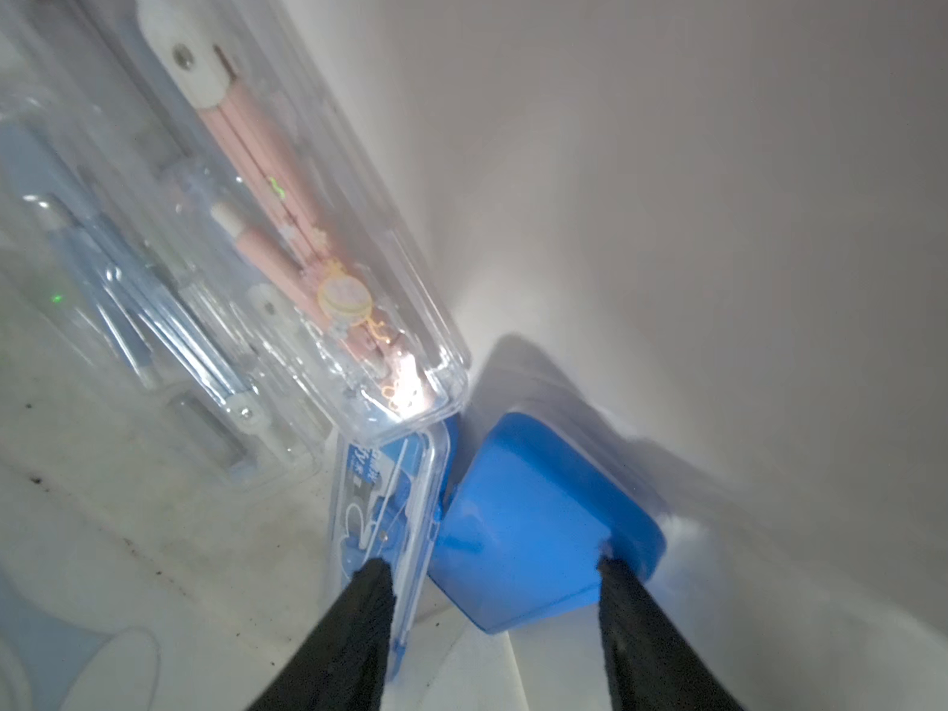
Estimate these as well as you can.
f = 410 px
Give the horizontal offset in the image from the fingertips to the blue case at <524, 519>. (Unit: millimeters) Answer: Maybe 7 mm right.
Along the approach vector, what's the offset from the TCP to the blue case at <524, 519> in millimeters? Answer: Close to 17 mm.
